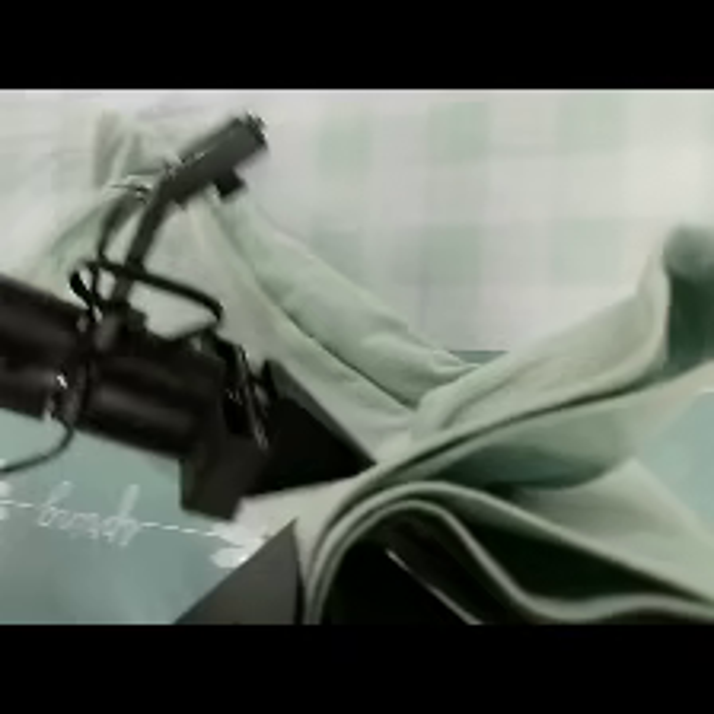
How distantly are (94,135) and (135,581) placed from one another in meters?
0.361

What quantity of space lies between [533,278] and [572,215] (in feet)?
0.141

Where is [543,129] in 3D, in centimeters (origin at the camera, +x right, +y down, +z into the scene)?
(14.3, -16.4, 44.8)

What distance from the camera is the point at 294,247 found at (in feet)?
1.671

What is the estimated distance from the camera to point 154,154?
1.864 feet

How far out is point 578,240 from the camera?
43.2 cm

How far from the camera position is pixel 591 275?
0.426 meters

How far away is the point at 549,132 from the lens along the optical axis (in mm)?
446

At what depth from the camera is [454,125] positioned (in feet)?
1.548

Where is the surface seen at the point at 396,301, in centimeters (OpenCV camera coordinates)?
(5.7, -6.2, 47.6)

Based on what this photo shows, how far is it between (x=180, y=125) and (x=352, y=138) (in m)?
0.148

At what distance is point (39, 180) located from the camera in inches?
24.54

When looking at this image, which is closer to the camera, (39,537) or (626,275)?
(626,275)

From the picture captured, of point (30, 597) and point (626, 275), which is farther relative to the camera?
point (30, 597)

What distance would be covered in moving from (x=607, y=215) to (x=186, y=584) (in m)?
0.366

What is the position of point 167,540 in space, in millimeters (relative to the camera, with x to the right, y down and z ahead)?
(-103, 104, 529)

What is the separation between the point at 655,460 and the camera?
399mm

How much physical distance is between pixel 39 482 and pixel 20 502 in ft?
0.082

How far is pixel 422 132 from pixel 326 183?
0.072 meters

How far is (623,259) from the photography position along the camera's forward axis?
42.0cm
